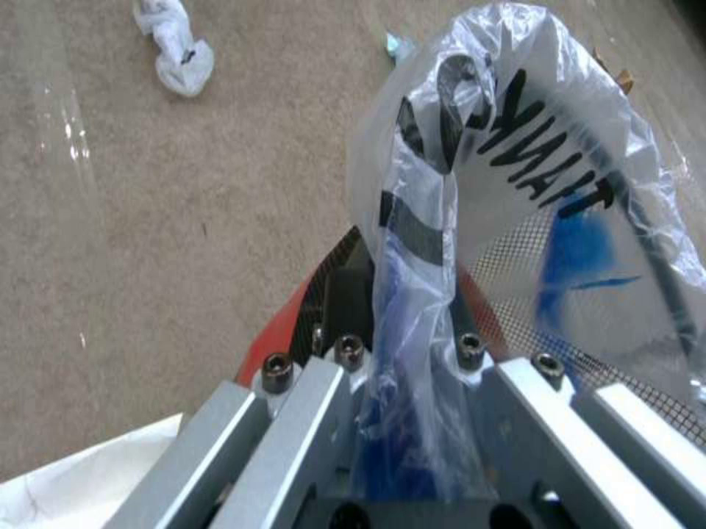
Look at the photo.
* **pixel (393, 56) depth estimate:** 0.708m.
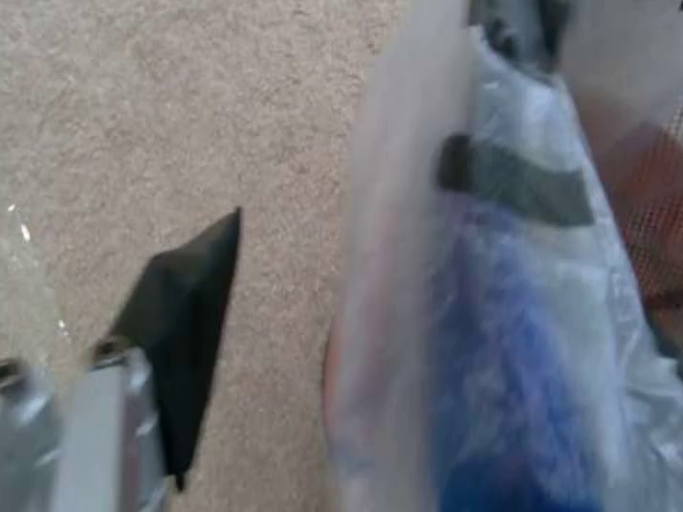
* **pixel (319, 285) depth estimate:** 0.327m.
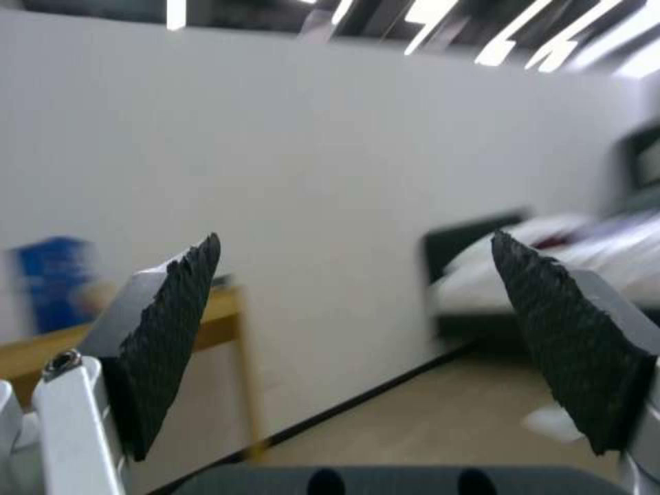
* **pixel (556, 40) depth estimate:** 4.786m.
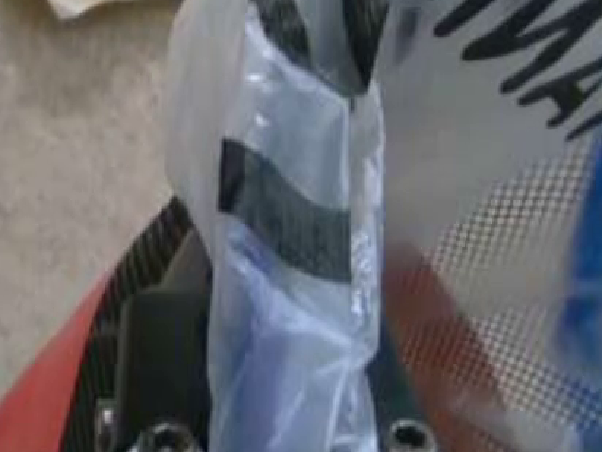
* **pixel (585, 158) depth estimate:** 0.201m.
